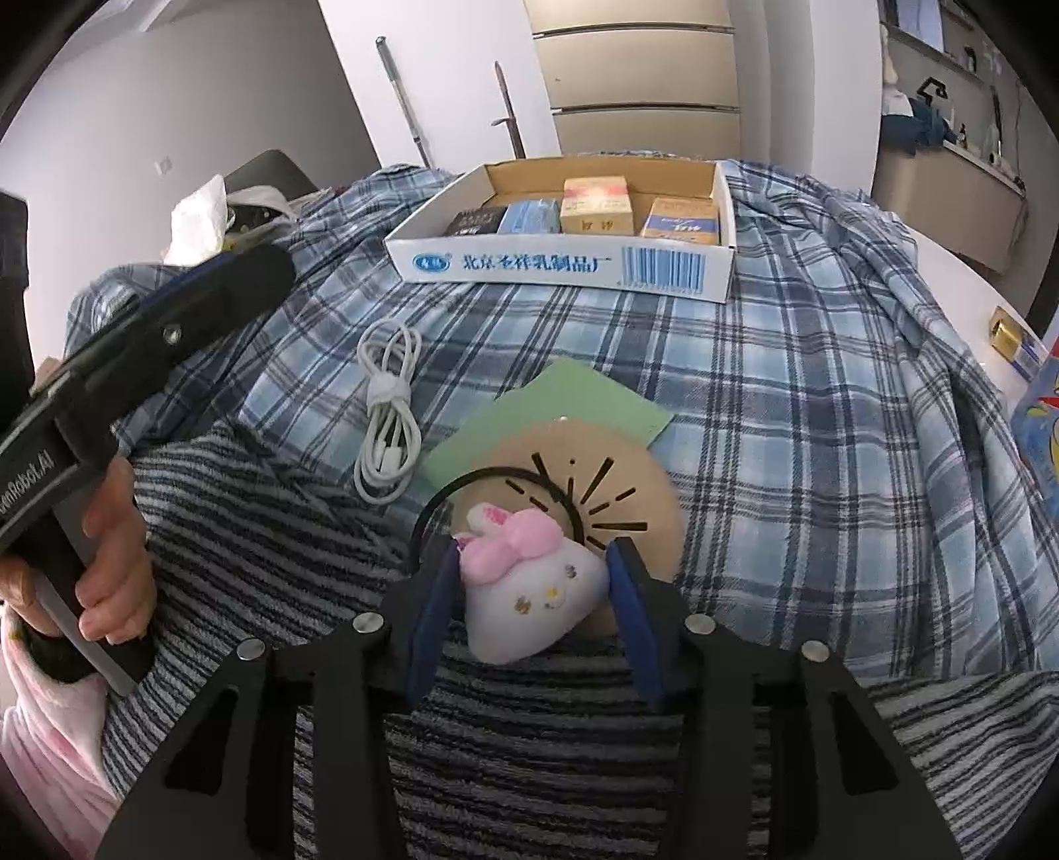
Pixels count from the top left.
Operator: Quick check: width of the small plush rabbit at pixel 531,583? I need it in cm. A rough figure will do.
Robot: 4 centimetres
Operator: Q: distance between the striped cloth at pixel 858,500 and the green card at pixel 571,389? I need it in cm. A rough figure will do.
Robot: 15 centimetres
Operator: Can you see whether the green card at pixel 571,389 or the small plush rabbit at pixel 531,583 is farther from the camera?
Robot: the green card
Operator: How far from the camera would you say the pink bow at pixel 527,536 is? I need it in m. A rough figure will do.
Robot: 0.11 metres
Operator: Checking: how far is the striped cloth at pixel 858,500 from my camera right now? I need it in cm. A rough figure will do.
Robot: 13 centimetres
